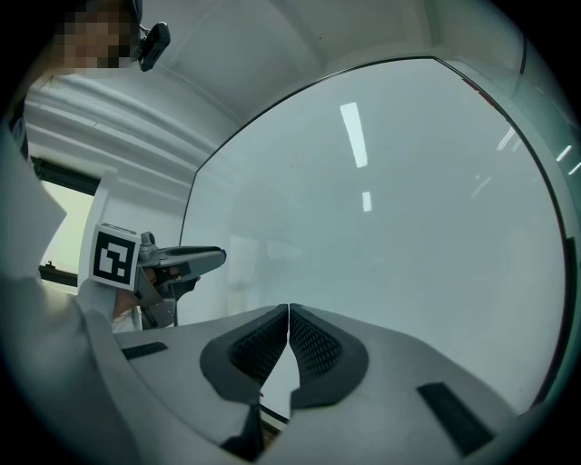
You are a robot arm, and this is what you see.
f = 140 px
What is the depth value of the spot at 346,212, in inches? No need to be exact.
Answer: 7 inches.
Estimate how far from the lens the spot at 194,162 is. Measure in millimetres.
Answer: 956 millimetres.
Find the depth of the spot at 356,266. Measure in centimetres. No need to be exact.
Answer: 17 centimetres.
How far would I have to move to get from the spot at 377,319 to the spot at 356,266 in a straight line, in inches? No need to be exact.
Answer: 3 inches.
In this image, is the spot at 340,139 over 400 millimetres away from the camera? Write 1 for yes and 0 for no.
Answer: 0
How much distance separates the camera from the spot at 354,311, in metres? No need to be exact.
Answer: 0.15 metres.
